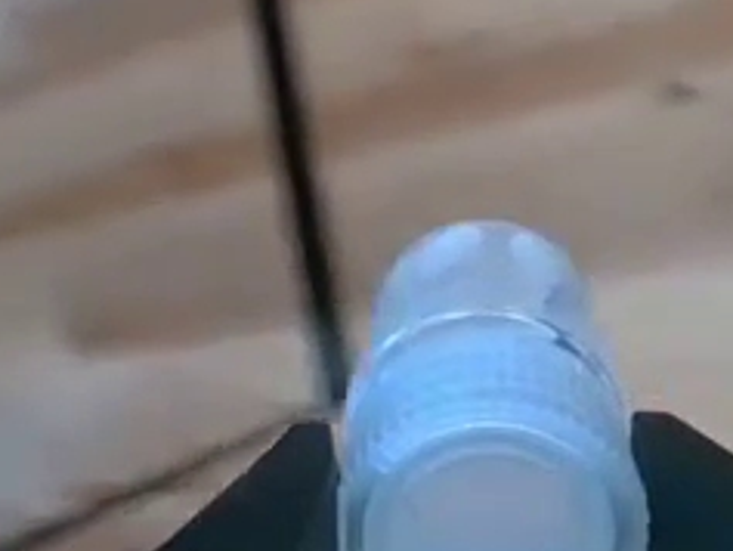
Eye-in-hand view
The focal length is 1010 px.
Q1. please estimate depth for the point at 57,264
A1. 33.3 centimeters.

Q2. how far past the point at 521,518 is the point at 146,165, depth-wise
A2. 22.0 centimeters.

Q3. What is the depth value of the point at 397,326?
A3. 11.3 centimeters.

Q4. Give the depth of the point at 32,91 relative to the camera.
A4. 33.0 centimeters.

